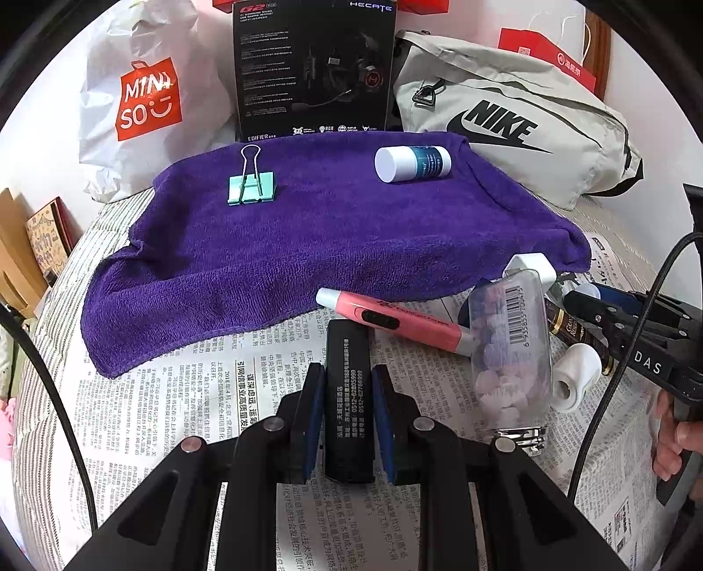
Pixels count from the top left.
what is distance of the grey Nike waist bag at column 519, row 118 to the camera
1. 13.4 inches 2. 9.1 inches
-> 2
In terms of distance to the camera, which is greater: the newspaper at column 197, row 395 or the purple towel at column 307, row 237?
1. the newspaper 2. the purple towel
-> 2
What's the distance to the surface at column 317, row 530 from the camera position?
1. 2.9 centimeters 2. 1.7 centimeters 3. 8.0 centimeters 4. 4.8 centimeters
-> 3
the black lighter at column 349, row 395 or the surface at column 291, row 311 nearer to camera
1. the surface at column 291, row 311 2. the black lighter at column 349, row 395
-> 2
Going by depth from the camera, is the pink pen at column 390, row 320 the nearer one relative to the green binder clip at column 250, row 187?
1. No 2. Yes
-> 2
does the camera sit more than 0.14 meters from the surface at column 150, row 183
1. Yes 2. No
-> 1
